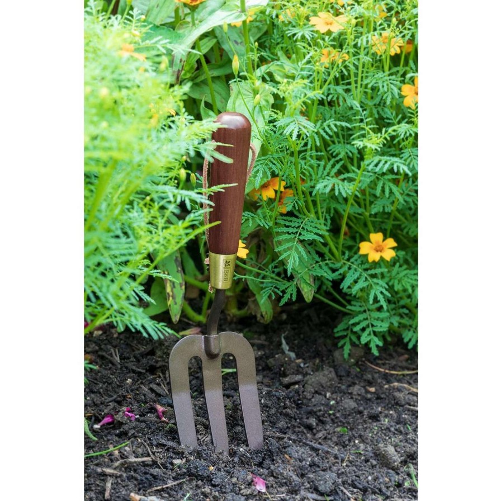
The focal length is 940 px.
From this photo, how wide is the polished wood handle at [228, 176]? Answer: 2.8 centimeters
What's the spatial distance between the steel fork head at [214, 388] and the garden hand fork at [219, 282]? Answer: 10.2 centimeters
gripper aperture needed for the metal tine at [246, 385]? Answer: 1.6 centimeters
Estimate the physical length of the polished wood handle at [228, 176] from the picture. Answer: 11.6 centimeters
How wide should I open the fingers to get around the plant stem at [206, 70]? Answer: 0.4 centimeters
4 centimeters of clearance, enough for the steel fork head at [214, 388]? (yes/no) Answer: no
